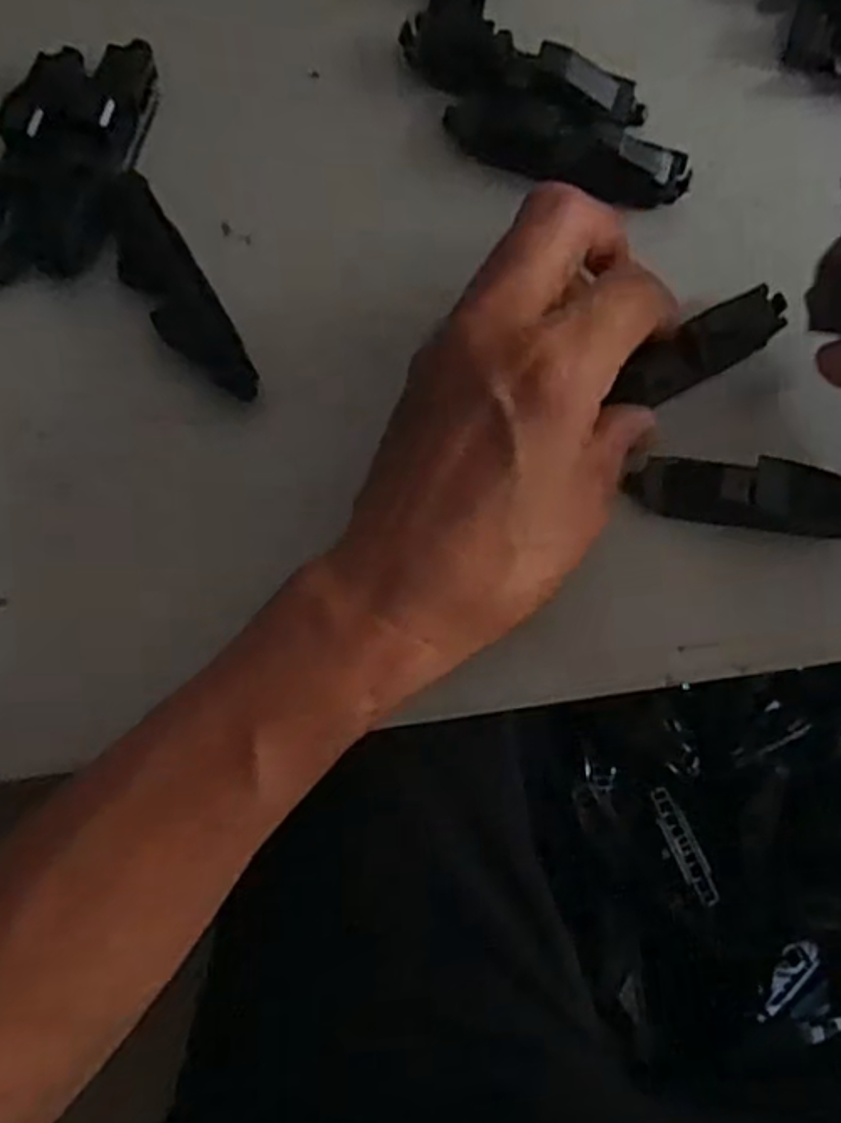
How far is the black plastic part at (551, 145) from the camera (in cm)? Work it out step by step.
Edges: (444, 111), (688, 188)
Actual span: about 8.4 cm
Apparent span = sqrt((688 - 444)^2 + (188 - 111)^2) = 256 px
Focal length: about 980 px
Depth = focal length * actual span / apparent span = 980 * 8.4 / 256 = 32.2 cm
